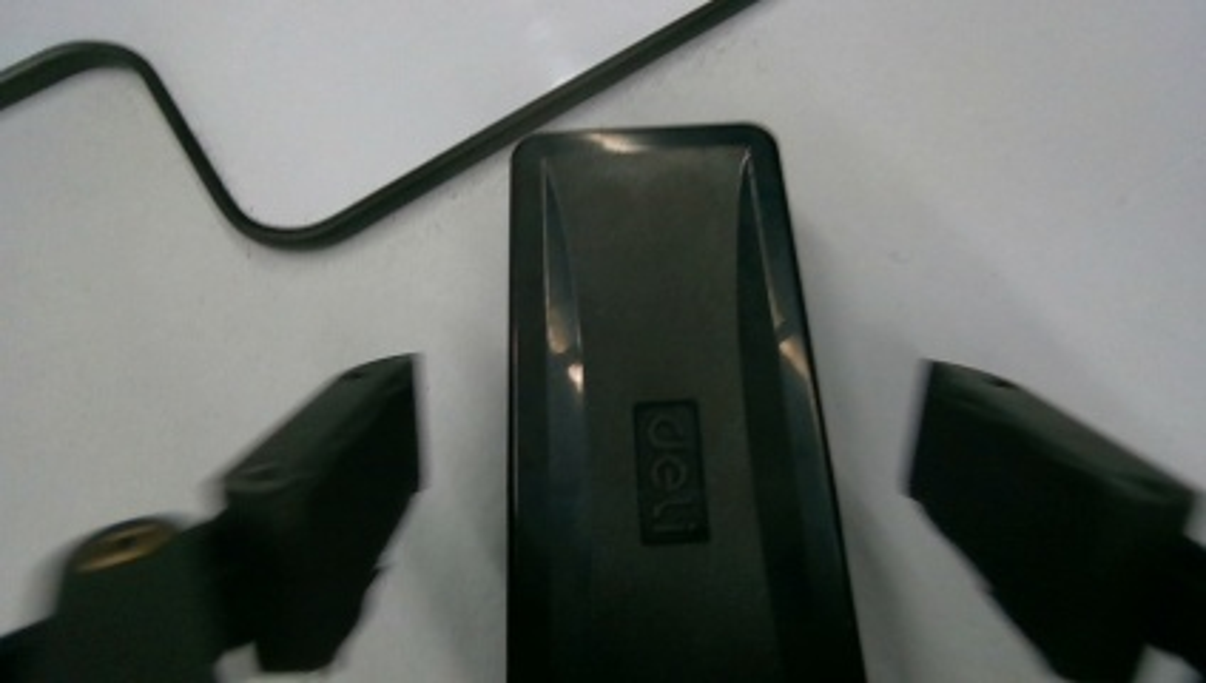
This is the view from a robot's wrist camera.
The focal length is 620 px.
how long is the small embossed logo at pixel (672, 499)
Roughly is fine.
2 centimetres

